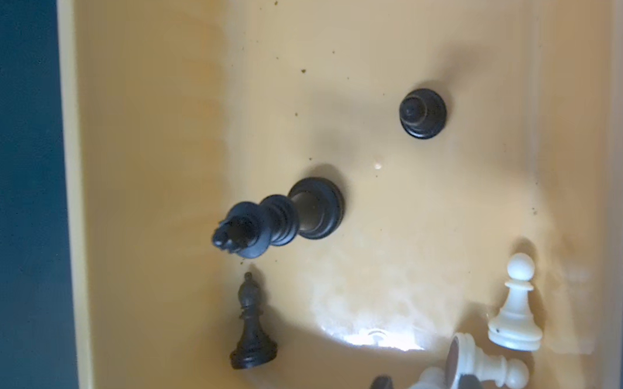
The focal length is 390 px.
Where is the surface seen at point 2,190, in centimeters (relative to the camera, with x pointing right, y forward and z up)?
(-16.4, 26.9, 0.3)

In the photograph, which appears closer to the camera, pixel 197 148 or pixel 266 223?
pixel 266 223

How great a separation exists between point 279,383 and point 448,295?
0.292ft

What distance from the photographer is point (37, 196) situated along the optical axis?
0.260 metres

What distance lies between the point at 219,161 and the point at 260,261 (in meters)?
0.047

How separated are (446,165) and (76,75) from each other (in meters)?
0.130

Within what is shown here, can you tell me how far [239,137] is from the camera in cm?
19.3

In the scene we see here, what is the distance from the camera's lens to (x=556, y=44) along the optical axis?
0.439 ft

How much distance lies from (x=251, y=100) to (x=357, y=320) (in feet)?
0.346

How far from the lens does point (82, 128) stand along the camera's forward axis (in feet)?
0.469

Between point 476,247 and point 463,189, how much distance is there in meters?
0.025

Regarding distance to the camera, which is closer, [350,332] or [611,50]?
[611,50]

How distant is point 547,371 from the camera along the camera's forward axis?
13.5 centimetres

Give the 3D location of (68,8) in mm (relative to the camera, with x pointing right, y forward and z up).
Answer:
(-70, 138, 52)

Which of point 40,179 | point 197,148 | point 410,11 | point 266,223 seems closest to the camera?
point 266,223

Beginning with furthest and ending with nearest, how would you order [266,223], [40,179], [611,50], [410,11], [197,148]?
[40,179] > [197,148] > [410,11] > [266,223] > [611,50]

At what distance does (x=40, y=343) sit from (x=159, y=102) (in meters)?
0.175

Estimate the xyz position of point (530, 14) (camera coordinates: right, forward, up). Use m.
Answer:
(0.088, 0.142, 0.069)

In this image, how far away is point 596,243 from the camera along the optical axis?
0.286 ft

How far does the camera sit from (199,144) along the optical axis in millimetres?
182

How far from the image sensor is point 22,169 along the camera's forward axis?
26.3 centimetres

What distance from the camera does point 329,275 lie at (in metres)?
0.187

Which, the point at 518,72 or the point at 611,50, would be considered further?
the point at 518,72
